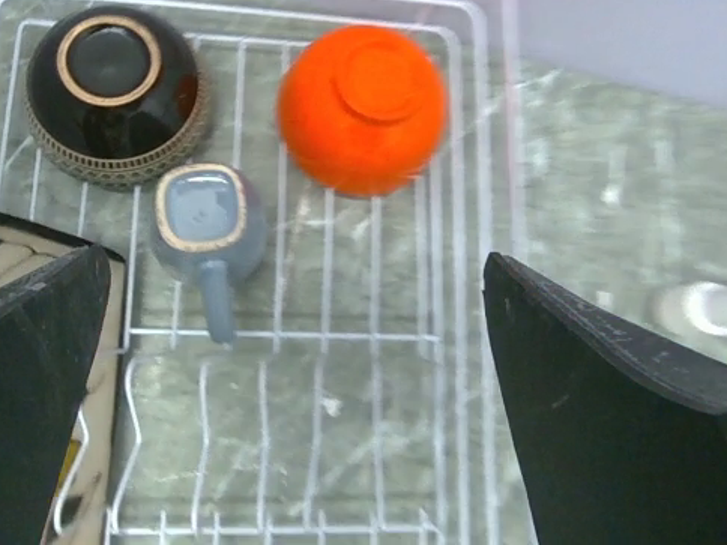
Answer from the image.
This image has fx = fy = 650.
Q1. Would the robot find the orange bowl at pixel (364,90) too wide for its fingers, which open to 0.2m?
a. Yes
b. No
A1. b

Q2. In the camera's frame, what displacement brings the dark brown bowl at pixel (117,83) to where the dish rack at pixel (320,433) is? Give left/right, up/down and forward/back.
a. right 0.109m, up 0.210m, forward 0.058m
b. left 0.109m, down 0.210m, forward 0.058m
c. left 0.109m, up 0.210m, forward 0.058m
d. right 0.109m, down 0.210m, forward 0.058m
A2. d

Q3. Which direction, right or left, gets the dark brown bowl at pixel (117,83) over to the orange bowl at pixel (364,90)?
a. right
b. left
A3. a

